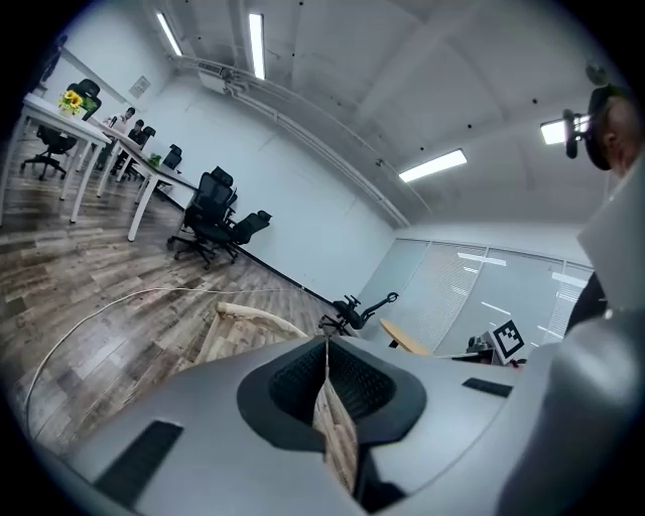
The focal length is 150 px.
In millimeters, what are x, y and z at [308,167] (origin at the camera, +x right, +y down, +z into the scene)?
(-311, -1950, 2952)

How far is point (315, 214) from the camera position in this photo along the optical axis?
322.5 cm

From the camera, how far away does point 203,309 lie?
1039mm

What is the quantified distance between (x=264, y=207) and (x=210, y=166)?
1.420m

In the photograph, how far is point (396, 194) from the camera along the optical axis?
10.494ft

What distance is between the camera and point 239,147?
2.432 m

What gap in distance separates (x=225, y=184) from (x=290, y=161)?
1.657 metres

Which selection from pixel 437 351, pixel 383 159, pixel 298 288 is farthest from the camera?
pixel 298 288

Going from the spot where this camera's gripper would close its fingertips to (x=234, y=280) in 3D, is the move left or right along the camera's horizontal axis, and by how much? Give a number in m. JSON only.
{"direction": "left", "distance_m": 1.187}

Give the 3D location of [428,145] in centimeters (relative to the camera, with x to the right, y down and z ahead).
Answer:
(172.4, -186.6, 185.4)

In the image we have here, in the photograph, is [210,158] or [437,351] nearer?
[437,351]

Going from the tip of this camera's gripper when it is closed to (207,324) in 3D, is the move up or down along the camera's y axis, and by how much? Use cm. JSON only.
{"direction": "down", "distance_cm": 44.8}

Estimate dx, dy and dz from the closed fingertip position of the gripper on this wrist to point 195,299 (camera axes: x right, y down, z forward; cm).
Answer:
(-110.8, 29.6, 94.7)

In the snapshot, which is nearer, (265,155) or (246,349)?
(246,349)

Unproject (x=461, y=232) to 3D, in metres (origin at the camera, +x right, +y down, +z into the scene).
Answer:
(2.435, -0.478, 2.140)

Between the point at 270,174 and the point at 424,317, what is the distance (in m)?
3.827

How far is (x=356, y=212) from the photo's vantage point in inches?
135.21

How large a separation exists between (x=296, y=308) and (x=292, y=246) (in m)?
1.369

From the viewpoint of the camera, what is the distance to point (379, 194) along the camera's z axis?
307.5cm

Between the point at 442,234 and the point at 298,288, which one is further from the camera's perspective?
the point at 298,288

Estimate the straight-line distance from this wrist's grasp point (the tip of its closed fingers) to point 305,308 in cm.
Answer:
273.6

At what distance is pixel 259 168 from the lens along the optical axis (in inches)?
105.27

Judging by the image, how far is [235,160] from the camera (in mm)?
2480

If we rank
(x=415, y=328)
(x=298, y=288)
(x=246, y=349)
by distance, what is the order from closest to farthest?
(x=246, y=349), (x=415, y=328), (x=298, y=288)

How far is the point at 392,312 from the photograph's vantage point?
104.82 inches

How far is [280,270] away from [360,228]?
2.085 m

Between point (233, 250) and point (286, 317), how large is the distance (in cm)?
160.9
